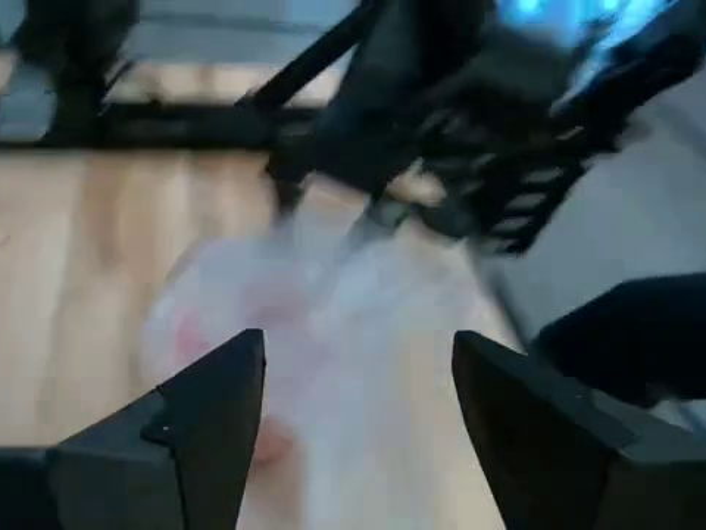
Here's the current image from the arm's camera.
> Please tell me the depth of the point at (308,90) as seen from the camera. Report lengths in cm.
58.4 cm
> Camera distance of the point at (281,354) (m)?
0.365 m
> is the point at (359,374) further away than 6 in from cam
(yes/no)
yes
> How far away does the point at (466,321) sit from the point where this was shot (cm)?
42.5 cm
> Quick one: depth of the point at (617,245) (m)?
1.680 m
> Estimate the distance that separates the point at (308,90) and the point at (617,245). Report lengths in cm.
145.9 cm
